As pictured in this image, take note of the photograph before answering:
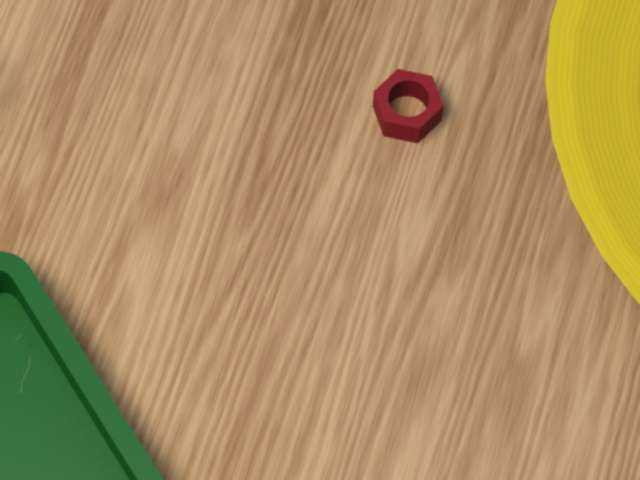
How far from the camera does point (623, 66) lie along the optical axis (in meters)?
0.70

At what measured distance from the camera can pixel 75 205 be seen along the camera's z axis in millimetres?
694

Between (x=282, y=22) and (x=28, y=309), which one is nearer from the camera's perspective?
(x=28, y=309)

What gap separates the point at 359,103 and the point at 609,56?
0.08 metres

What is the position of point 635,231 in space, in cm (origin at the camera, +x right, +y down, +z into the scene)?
(9.4, -0.3, 67.5)

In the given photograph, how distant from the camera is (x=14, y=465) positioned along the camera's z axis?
65.4 centimetres

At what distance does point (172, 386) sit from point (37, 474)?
0.157ft

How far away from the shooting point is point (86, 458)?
2.151 ft

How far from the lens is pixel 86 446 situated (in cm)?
65.7

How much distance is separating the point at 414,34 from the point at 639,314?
11.8 centimetres

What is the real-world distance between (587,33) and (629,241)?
0.07 meters

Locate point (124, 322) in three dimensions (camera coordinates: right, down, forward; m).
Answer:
(-0.059, 0.025, 0.678)

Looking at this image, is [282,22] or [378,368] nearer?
[378,368]

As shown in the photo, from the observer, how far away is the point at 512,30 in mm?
723

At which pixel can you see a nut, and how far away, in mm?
(409,88), 708 mm

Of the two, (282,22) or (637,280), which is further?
(282,22)

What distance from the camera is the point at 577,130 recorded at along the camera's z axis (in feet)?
2.26

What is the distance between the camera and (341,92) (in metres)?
0.71
